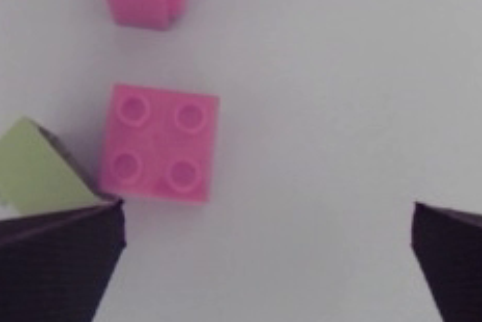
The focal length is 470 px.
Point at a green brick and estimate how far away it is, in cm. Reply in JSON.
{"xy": [36, 183], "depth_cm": 10.9}
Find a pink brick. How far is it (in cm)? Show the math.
Location: (156, 163)
Endpoints: (106, 137), (213, 150)
Apparent size = √((213 - 106)² + (150 - 137)²) = 108 px
Physical size ≈ 3.1 cm
Depth = focal length · physical size / apparent size = 470 · 3.1 / 108 = 13.5 cm
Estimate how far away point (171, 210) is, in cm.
14.3
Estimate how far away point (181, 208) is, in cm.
14.4
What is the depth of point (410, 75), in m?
0.169
